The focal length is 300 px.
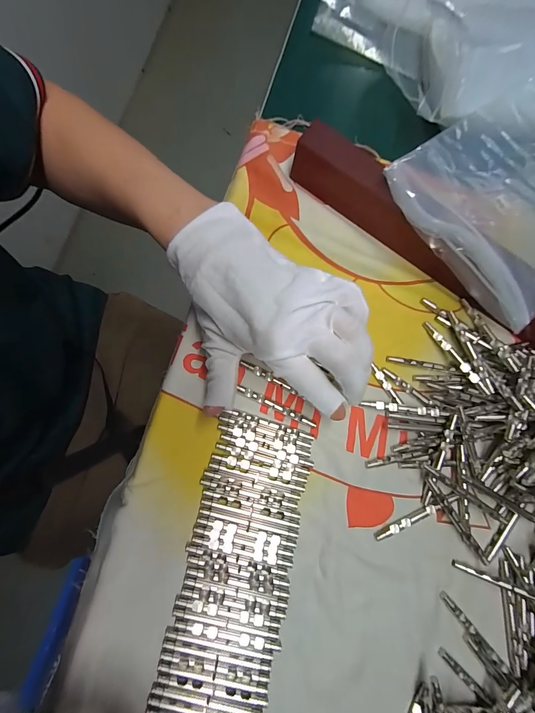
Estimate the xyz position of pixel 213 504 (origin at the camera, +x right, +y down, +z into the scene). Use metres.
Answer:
(-0.037, 0.100, 0.205)

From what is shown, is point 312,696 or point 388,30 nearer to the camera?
point 312,696

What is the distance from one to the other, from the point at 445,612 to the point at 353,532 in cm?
8.0

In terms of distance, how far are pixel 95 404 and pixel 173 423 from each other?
0.210 metres

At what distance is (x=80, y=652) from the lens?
0.601 ft

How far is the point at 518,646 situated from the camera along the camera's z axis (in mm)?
204

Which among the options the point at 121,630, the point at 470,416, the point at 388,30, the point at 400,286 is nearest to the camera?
the point at 121,630

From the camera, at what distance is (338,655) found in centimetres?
19.6

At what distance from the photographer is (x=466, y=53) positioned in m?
0.244

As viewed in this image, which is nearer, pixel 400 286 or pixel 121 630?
pixel 121 630

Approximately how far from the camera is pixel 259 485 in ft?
0.687

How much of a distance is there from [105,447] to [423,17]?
56.3 cm

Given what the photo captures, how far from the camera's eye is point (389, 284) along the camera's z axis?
0.252m

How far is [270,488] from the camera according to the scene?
0.688 ft

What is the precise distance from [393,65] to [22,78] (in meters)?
0.315

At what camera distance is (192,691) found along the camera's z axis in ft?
0.595

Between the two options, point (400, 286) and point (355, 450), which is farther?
point (400, 286)

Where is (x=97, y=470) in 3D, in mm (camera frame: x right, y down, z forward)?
(-208, 139, 370)

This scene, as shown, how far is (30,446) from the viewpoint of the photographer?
0.939 ft

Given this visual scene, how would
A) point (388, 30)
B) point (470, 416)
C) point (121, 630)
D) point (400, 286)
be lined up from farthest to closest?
point (388, 30), point (400, 286), point (470, 416), point (121, 630)

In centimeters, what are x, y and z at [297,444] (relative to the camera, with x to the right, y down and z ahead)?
(2.1, 6.3, 21.8)

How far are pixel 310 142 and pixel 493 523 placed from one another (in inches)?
12.25

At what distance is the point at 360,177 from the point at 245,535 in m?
0.270
